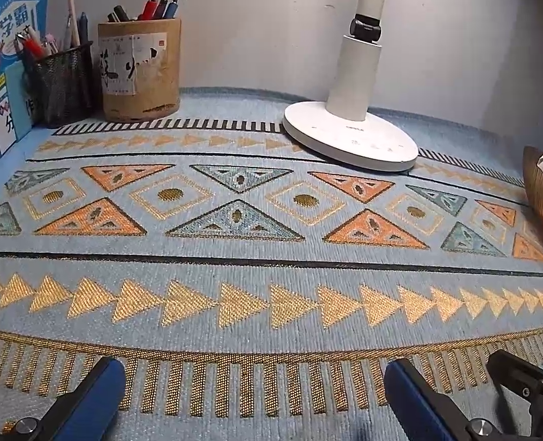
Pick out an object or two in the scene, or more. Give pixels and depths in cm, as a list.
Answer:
- patterned mat (235,236): 19.3 cm

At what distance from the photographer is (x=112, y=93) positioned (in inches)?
11.70

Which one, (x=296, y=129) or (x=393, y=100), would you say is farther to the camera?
(x=393, y=100)

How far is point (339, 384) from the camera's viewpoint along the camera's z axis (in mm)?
126

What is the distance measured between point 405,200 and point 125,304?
0.237 meters

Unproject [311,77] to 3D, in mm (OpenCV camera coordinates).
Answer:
(57, -198, 395)

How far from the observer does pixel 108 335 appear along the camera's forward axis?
0.417ft

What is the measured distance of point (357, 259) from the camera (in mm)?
193

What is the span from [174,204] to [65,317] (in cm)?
10.9

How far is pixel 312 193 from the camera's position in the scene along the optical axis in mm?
243

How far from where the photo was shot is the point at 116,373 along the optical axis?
95 mm

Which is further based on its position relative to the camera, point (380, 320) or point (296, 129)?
point (296, 129)

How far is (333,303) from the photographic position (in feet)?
0.534

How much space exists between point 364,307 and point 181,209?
5.27 inches

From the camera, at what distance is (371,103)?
422 mm

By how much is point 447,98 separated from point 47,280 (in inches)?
21.31

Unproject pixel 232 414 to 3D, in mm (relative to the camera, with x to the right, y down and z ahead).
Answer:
(-16, 79, 108)
